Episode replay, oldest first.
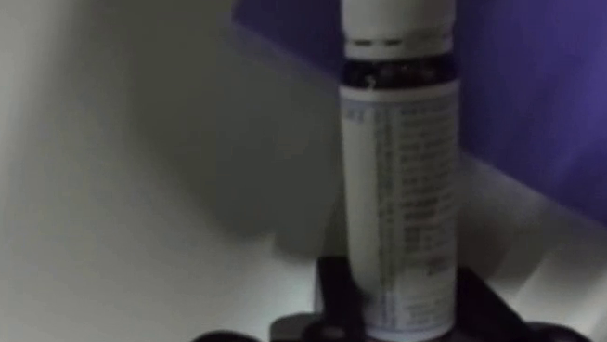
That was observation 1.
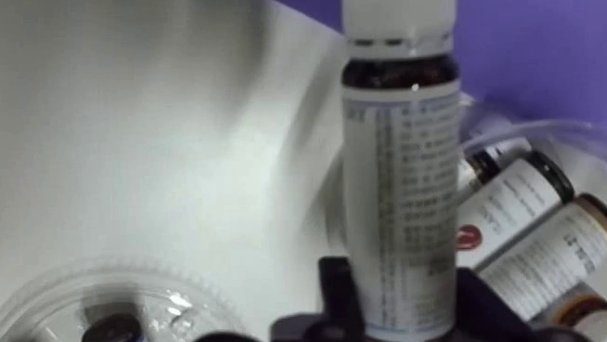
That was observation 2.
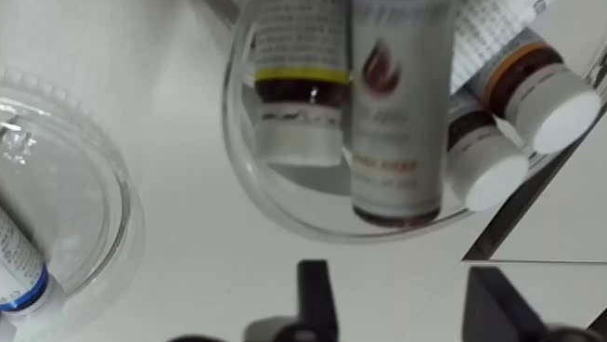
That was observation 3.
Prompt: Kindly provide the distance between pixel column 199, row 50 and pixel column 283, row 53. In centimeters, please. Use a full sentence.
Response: The distance separating pixel column 199, row 50 and pixel column 283, row 53 is roughly 6.8 centimetres.

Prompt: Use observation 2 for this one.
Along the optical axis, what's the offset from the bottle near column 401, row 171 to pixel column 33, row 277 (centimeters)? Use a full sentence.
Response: The camera's distance to pixel column 33, row 277 is greater than its distance to the bottle near column 401, row 171 by 11.6 centimetres.

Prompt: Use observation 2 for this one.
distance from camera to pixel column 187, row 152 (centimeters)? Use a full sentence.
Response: Pixel column 187, row 152 lies at roughly 26.0 centimetres from the camera.

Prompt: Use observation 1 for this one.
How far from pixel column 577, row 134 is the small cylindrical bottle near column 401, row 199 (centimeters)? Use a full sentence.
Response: The distance from the small cylindrical bottle near column 401, row 199 to pixel column 577, row 134 is 4.9 centimetres.

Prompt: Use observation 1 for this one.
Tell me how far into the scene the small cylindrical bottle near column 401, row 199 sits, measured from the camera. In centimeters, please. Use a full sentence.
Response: Seen from the camera, the small cylindrical bottle near column 401, row 199 lies at a depth of 14.1 centimetres.

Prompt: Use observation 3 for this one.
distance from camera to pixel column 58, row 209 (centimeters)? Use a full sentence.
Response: Looking through the camera, pixel column 58, row 209 is about 23.8 centimetres away.

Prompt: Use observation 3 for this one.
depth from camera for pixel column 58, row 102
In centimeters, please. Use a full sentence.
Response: The picture puts pixel column 58, row 102 at a depth of 21.4 centimetres.

